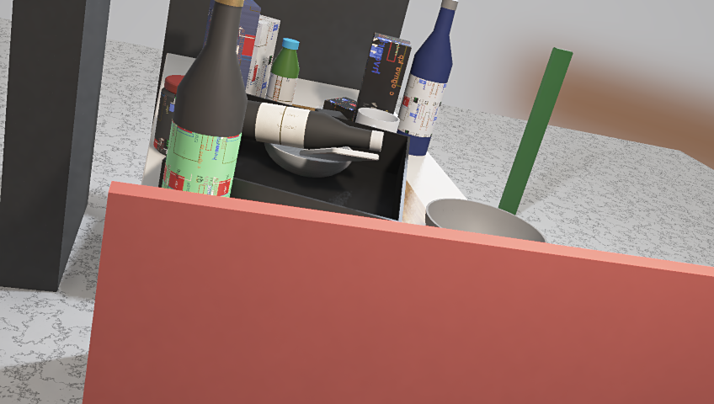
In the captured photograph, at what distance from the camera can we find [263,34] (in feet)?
4.567

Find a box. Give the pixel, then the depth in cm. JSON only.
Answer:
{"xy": [383, 73], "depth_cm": 133.6}

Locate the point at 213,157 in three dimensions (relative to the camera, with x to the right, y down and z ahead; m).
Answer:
(-0.154, -0.047, 0.761)

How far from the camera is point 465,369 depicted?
1.931ft

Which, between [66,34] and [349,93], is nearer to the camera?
[349,93]

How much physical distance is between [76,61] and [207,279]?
161.1 cm

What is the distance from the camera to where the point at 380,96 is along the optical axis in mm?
1352

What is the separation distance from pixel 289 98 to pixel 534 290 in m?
0.861

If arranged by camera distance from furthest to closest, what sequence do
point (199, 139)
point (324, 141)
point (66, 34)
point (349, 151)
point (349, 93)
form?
point (66, 34), point (349, 93), point (324, 141), point (349, 151), point (199, 139)

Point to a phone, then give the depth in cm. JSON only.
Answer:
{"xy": [338, 155], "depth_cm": 101.3}

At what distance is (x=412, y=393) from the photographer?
0.588m

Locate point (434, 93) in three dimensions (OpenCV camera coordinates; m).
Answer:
(0.149, -0.208, 1.353)

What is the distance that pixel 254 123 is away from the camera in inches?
42.02

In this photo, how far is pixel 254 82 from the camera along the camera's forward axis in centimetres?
142.7

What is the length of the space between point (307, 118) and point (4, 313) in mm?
1411

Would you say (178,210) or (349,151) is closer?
(178,210)

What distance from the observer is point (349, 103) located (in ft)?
5.040

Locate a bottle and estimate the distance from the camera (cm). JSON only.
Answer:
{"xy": [209, 111], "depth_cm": 73.9}

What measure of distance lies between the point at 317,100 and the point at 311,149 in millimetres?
562

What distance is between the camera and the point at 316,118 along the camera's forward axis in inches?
42.00
